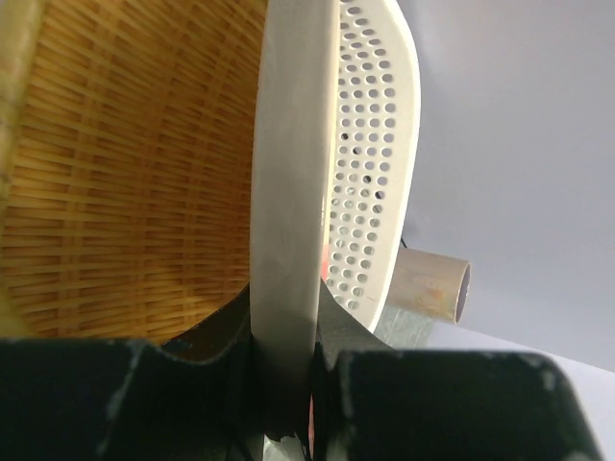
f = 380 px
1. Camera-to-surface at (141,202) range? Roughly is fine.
16 centimeters
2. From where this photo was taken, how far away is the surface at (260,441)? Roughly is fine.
10 centimeters
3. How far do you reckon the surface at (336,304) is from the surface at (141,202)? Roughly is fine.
11 centimeters
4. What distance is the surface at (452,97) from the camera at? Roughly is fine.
29 centimeters
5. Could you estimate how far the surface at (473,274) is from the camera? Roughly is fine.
63 centimeters
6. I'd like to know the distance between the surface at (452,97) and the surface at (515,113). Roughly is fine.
5 centimeters
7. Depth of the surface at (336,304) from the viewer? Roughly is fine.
10 centimeters
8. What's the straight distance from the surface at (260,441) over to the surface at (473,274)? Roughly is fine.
60 centimeters
